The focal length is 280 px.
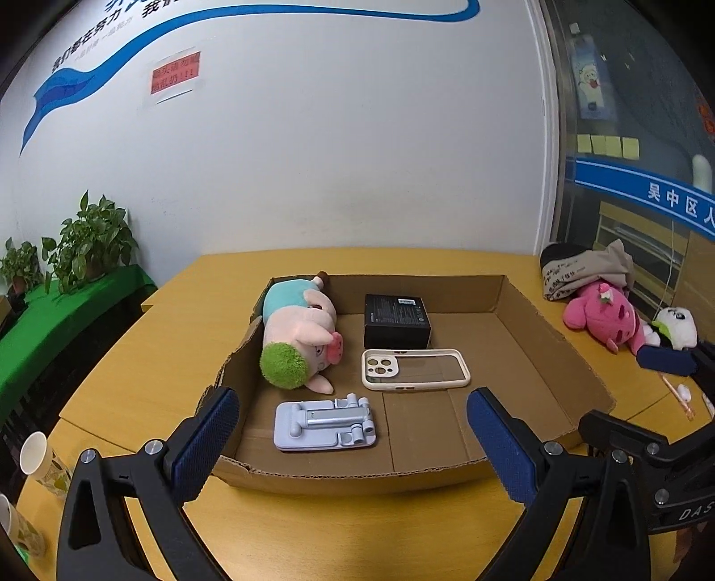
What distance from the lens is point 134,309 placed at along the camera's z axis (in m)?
0.921

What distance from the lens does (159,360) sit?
1.260 ft

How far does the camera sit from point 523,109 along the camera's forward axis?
65.7cm

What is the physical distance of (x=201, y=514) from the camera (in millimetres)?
183

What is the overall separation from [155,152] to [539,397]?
1.287 metres

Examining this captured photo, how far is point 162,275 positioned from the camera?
3.095 feet

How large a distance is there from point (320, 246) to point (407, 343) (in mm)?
607

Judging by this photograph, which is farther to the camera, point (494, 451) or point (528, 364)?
point (528, 364)

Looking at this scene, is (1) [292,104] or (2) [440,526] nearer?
(2) [440,526]

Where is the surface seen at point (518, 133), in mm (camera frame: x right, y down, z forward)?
(594, -630, 709)

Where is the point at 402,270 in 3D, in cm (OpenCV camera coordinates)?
(13.2, -10.1, 73.4)

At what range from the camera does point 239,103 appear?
2.160 ft

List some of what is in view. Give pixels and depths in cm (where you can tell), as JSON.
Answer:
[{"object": "pig plush", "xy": [300, 335], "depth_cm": 30.7}, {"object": "pink plush", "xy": [603, 315]}, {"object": "panda plush", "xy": [676, 328]}, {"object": "grey phone stand", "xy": [324, 422], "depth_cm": 26.9}, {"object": "shallow cardboard box", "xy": [559, 348], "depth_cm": 30.9}, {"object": "black box", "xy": [397, 319], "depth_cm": 41.4}]

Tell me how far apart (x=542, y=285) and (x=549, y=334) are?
0.438m

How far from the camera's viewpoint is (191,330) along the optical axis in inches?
18.53

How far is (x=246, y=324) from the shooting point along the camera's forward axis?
1.620 ft

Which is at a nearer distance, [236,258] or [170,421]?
[170,421]

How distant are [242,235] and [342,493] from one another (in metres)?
0.890
